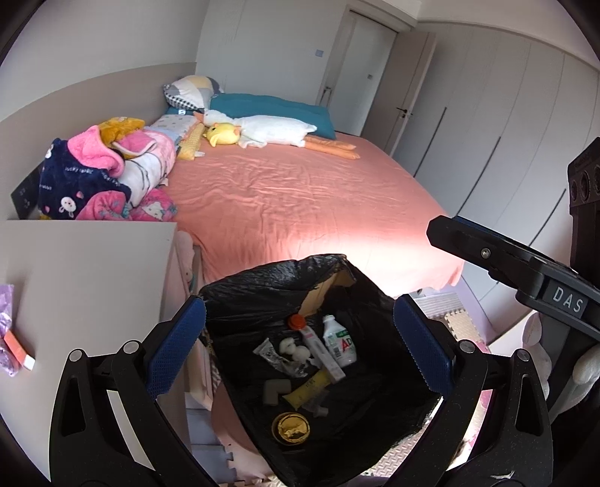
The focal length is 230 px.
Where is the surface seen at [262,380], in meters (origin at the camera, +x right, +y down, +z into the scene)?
(-0.082, 0.299, 0.419)

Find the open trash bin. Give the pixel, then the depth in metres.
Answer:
(263, 289), 0.420 metres

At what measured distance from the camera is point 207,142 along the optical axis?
1222mm

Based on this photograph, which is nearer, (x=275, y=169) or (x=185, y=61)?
(x=275, y=169)

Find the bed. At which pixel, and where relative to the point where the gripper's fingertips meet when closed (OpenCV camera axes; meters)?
[300,202], offset (-0.004, -0.189, 0.853)

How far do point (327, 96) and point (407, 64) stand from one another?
1.794 m

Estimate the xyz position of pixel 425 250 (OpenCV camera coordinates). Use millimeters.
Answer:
(621, 58, 1045)

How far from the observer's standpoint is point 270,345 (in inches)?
19.19

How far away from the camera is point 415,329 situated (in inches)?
3.43

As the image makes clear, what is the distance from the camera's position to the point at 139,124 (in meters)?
0.630

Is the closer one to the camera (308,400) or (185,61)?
(308,400)

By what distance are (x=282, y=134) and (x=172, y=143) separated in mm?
769

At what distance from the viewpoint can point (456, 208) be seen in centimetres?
178.7

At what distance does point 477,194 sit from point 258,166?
1.788 metres

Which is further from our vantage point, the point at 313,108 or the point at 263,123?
the point at 313,108

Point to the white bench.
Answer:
[86, 270]

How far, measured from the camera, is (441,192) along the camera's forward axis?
1958mm

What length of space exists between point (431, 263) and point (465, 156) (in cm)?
130.7

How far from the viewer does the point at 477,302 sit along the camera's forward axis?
1489 mm

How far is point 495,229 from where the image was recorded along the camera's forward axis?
138.7 centimetres
